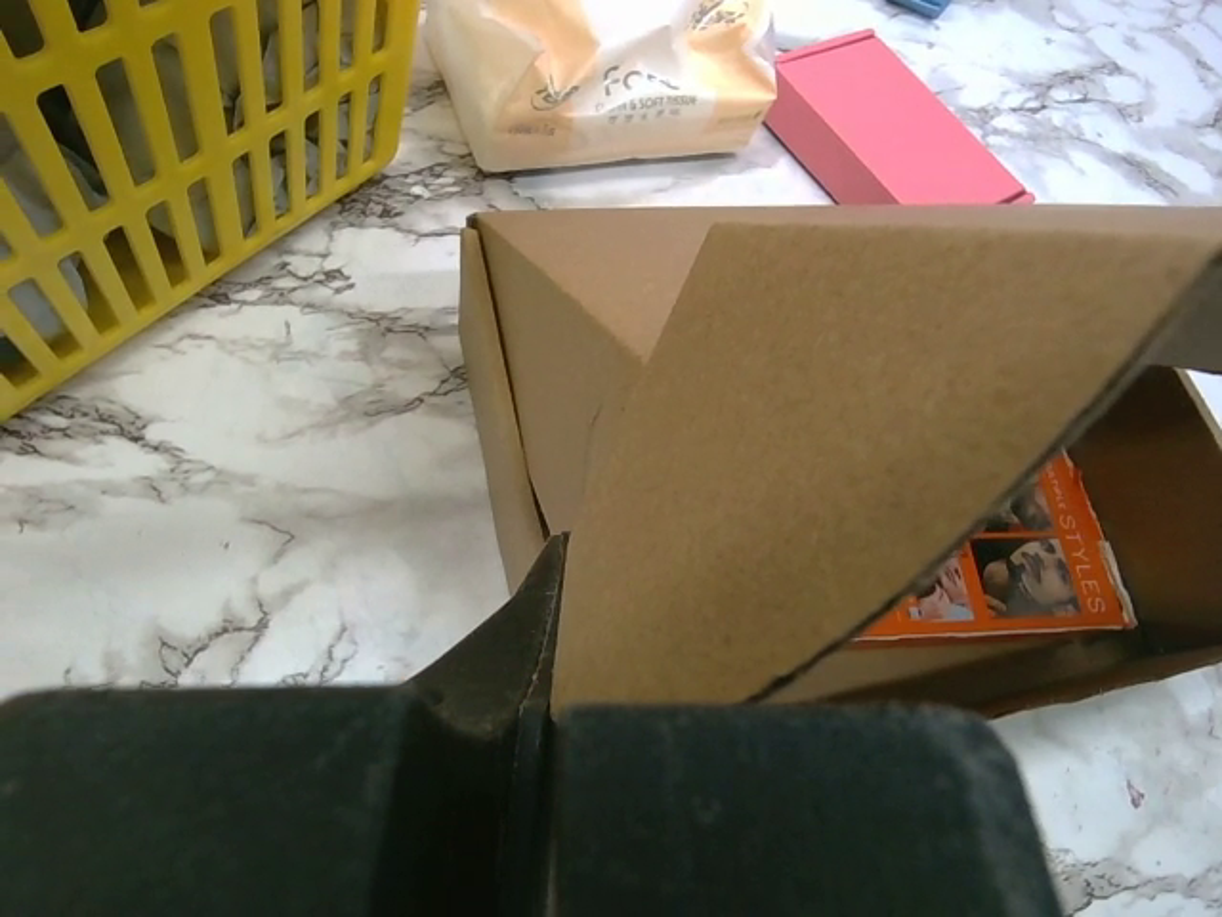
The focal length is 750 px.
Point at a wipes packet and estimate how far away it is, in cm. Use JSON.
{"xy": [554, 81], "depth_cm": 28.7}
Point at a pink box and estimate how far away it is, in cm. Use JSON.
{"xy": [854, 115], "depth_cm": 36.5}
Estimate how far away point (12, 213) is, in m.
0.18
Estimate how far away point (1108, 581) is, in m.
0.28
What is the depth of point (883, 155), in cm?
35.7
